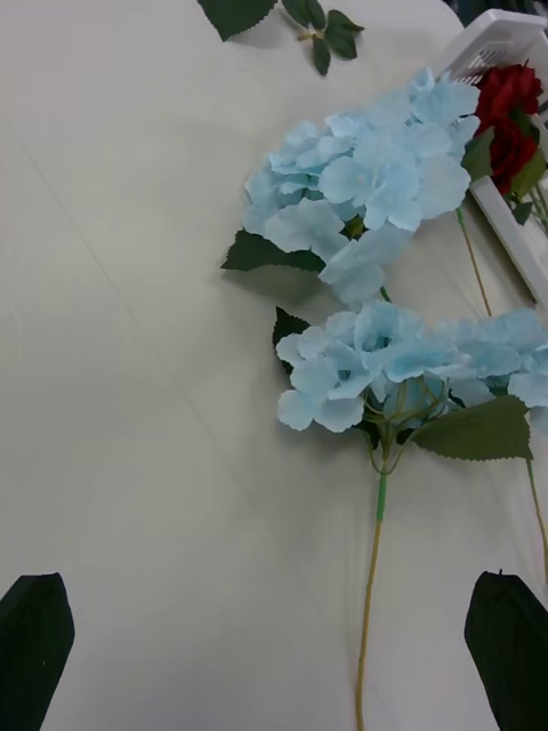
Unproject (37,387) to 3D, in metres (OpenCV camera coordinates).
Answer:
(-0.116, 0.011, 0.220)

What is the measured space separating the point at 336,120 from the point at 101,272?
0.193 meters

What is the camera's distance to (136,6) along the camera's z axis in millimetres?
346

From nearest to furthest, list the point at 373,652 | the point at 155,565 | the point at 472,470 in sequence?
1. the point at 155,565
2. the point at 373,652
3. the point at 472,470

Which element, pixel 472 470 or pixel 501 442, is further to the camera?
pixel 472 470

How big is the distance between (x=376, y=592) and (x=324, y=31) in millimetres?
566

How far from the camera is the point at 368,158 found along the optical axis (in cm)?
28.3

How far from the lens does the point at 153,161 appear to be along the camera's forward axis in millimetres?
307

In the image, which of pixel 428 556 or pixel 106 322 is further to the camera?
pixel 428 556

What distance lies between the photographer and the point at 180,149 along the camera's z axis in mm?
325

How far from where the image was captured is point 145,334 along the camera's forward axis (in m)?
0.263

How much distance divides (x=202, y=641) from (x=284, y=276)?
0.800 feet

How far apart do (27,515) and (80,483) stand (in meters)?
0.026

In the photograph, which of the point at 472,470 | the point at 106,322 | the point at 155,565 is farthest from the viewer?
the point at 472,470

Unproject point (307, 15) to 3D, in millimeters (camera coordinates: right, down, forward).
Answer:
(39, -383, 483)

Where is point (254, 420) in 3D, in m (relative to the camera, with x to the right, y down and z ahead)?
(-0.011, 0.035, 0.286)

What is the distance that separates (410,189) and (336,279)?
0.237 feet

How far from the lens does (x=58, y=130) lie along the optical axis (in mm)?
273

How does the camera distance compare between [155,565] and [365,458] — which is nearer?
[155,565]

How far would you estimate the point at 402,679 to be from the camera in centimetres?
28.7

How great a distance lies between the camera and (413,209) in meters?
0.282

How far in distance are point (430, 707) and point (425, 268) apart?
37.4 centimetres

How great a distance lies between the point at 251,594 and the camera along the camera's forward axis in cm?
24.8
